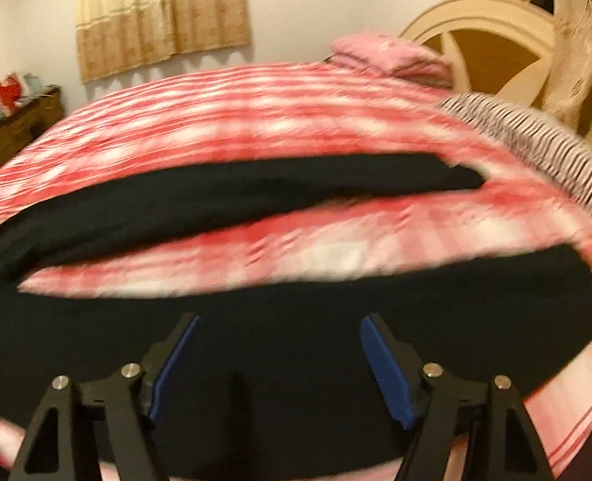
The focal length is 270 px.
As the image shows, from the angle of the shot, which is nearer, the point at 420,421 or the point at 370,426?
the point at 420,421

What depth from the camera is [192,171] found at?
32.0 cm

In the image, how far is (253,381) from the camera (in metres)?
0.137

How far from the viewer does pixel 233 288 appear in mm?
197

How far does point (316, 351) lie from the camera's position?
0.149 metres

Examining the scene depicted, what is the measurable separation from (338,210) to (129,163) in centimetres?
35.7

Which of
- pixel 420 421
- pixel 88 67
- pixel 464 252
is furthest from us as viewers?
pixel 88 67

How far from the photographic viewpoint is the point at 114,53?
1.399 metres

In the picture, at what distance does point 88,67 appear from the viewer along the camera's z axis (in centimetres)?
138.2

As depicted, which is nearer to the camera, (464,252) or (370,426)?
(370,426)

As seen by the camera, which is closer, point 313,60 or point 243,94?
point 243,94

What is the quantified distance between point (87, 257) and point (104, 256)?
0.023m

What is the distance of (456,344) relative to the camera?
13.2 cm

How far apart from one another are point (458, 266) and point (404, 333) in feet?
0.249

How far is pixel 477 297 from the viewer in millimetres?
153

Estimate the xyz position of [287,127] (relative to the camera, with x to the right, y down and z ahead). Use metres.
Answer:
(-0.013, -0.205, 0.451)

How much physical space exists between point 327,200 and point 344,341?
15.9cm

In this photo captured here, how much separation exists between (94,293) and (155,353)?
17.6 centimetres

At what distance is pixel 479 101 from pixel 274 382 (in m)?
0.836

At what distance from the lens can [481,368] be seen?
11.4 cm

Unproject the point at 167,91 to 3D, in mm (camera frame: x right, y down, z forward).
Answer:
(-479, -578, 811)

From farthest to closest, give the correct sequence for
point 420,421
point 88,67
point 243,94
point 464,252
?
point 88,67 > point 243,94 > point 464,252 > point 420,421

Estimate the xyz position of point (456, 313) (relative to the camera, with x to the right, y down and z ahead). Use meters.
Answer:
(0.108, 0.048, 0.149)
